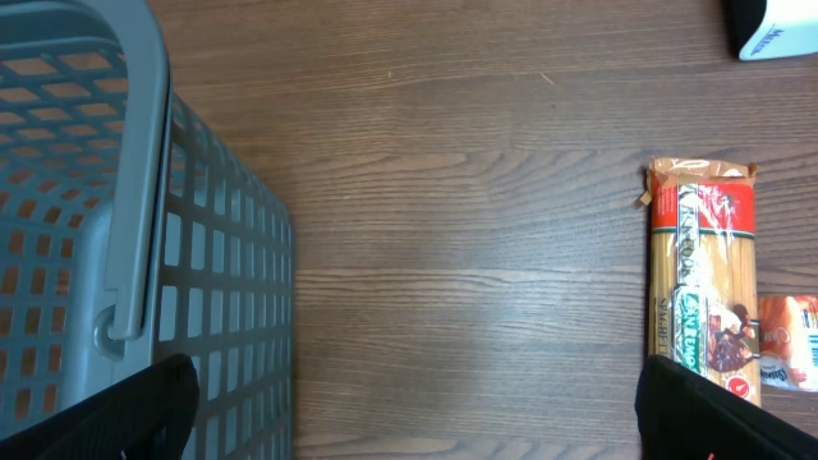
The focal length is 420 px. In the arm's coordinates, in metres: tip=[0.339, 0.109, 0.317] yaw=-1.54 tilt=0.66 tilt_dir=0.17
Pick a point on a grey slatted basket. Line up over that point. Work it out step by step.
Grey slatted basket: at (146, 231)
Where the gripper would land: (445, 331)
Error right in the picture ≈ -0.106 m
Error up in the picture ≈ 0.044 m
Picture right, in the arm's axes = (cos(yaw), sin(yaw)) = (cos(-1.54), sin(-1.54)) = (0.031, -1.000)
Picture up, in the arm's axes = (-sin(yaw), cos(yaw)) = (1.000, 0.031)
Move = error right × picture right + error up × picture up = -0.106 × (0.031, -1.000) + 0.044 × (1.000, 0.031) = (0.041, 0.107) m
Goal = tip + move = (0.339, 0.109) + (0.041, 0.107) = (0.380, 0.216) m
Distance to move = √(0.041² + 0.107²) = 0.115 m
Lined up before the move (within 0.02 m)? 0.115 ≥ 0.02, so no
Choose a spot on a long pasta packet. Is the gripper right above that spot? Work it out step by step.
Long pasta packet: at (703, 313)
Where the gripper would land: (445, 331)
Error right in the picture ≈ 0.226 m
Error up in the picture ≈ 0.018 m
Picture right, in the arm's axes = (cos(yaw), sin(yaw)) = (cos(-1.54), sin(-1.54)) = (0.031, -1.000)
Picture up, in the arm's axes = (-sin(yaw), cos(yaw)) = (1.000, 0.031)
Move = error right × picture right + error up × picture up = 0.226 × (0.031, -1.000) + 0.018 × (1.000, 0.031) = (0.025, -0.225) m
Goal = tip + move = (0.339, 0.109) + (0.025, -0.225) = (0.364, -0.116) m
Distance to move = √(0.025² + (-0.225)²) = 0.226 m
Lined up (within 0.02 m)? 0.226 ≥ 0.02, so no
